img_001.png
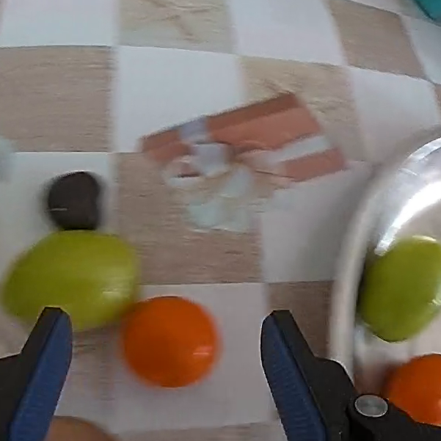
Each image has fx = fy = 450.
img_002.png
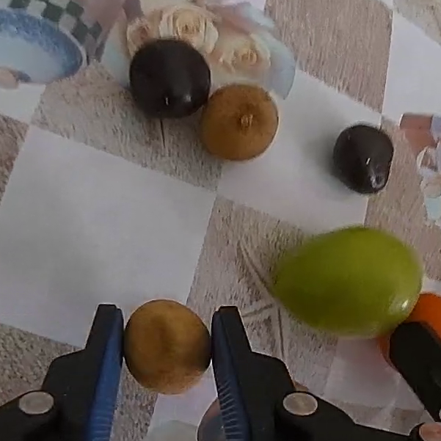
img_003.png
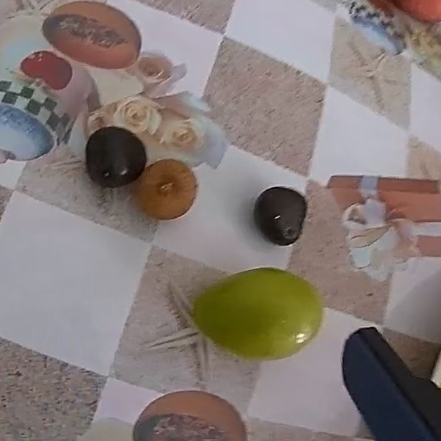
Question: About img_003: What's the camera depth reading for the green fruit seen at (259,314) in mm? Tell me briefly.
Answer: Estimated at 170 mm.

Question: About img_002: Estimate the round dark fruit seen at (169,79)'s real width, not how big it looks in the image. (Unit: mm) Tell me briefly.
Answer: 26 mm or so.

